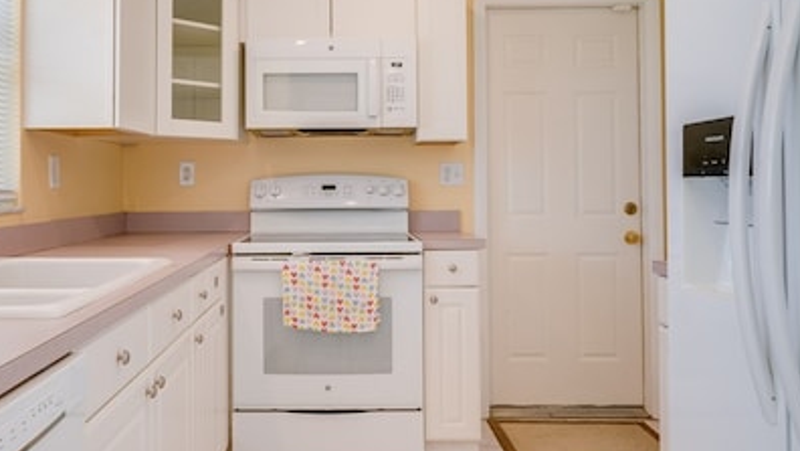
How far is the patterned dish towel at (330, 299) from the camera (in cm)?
223.6
